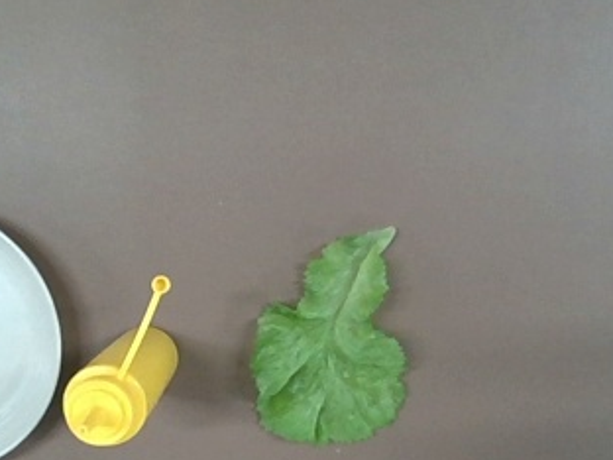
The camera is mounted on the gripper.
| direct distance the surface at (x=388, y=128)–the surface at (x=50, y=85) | 24.1 cm |
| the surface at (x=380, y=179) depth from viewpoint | 55.5 cm |
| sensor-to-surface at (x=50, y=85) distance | 54.5 cm |
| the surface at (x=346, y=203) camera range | 55.5 cm |
